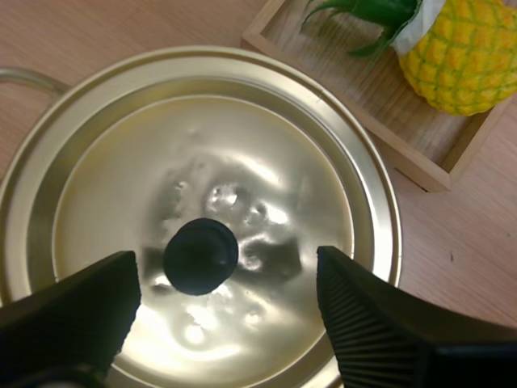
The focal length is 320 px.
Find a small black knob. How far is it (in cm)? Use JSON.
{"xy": [202, 254], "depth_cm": 10.6}
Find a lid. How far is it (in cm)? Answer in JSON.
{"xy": [176, 137], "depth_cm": 13.4}
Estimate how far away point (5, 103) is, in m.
0.195
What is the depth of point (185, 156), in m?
0.133
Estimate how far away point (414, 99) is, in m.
0.210
